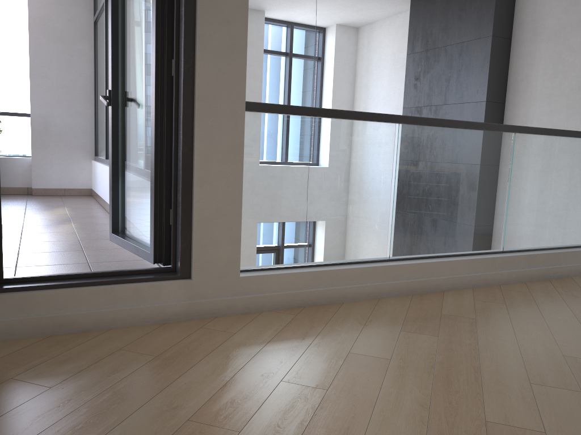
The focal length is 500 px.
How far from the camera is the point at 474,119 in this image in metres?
5.99

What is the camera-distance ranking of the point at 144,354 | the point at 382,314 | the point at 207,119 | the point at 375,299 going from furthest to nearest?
the point at 375,299 > the point at 382,314 > the point at 207,119 > the point at 144,354

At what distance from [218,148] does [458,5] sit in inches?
196

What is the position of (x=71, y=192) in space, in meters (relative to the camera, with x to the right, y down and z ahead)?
(-3.04, -0.34, 6.99)

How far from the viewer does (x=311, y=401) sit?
175 centimetres

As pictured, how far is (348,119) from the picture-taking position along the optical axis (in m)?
2.87

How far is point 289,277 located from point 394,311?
0.62 meters

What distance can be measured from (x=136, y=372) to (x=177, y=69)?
1.40 meters

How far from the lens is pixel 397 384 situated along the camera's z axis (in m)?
1.90

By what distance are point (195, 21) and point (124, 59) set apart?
2.61 ft

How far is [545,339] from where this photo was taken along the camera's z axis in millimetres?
2455

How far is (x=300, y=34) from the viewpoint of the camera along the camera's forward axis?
28.5ft

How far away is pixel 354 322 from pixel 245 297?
1.89 feet

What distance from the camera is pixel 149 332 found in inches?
91.3

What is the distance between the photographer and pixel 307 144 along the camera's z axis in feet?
9.13

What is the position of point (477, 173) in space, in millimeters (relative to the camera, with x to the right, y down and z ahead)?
(1257, -299, 3383)

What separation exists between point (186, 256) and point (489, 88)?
467cm

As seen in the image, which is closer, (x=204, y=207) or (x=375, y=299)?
(x=204, y=207)

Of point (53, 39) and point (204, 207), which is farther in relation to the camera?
point (53, 39)

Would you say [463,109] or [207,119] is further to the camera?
[463,109]

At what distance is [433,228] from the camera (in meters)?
3.28

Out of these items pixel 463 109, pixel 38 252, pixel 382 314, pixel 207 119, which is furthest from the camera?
pixel 463 109

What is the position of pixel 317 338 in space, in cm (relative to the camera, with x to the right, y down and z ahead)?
(13, 56, 233)
